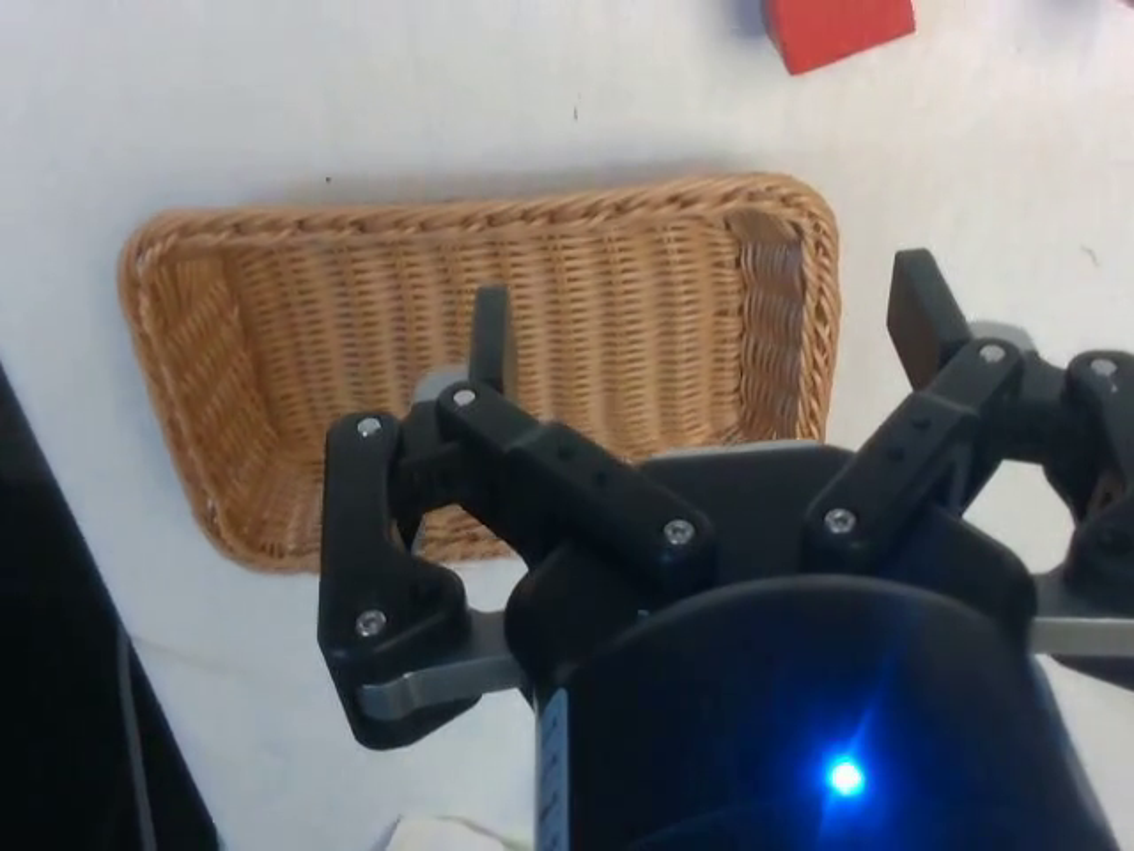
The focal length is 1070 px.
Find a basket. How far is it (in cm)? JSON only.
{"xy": [231, 445], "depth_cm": 52.0}
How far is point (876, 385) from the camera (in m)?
0.56
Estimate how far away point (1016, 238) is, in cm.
51.1
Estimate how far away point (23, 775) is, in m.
0.99
